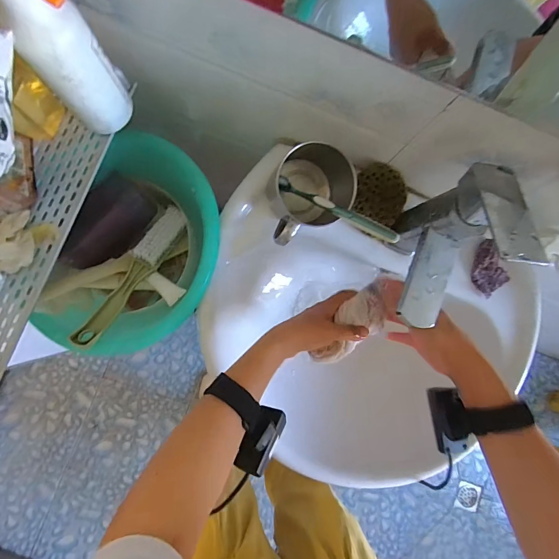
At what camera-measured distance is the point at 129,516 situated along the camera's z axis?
10.54 inches

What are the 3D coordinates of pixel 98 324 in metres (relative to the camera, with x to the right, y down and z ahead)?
(-0.233, 0.058, 0.447)

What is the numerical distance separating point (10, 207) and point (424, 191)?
0.511 metres

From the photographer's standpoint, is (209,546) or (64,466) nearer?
(209,546)

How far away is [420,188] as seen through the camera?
47.1cm

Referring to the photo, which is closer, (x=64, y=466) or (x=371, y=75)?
(x=371, y=75)

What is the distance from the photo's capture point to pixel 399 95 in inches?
12.94

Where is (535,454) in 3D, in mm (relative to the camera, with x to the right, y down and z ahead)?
(232, 158, 314)

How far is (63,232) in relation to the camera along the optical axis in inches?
16.09

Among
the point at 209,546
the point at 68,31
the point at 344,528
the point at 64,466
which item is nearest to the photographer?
the point at 68,31

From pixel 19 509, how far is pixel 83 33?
1336mm

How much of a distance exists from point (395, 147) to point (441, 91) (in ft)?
0.347

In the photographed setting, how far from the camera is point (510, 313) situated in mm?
505

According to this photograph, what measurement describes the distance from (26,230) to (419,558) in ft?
5.076

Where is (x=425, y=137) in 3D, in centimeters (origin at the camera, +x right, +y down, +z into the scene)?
(15.9, -15.4, 37.7)

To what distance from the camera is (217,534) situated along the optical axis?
498mm

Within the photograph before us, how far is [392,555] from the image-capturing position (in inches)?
48.17

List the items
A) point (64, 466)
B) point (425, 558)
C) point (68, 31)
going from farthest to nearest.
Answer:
1. point (425, 558)
2. point (64, 466)
3. point (68, 31)

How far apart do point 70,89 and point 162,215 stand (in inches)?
7.64

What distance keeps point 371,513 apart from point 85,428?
101.0 centimetres

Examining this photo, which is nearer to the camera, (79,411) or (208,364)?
(208,364)

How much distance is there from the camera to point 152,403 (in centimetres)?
115.2

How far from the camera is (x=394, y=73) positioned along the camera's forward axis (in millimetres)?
300
